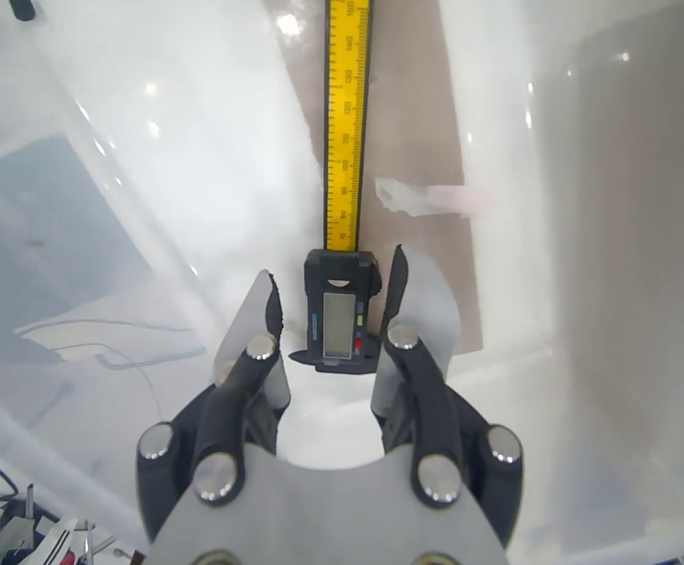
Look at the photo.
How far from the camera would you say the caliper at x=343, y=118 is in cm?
About 10.6 centimeters

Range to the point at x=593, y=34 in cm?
About 9.9 centimeters

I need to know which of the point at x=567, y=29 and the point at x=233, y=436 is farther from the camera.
The point at x=567, y=29

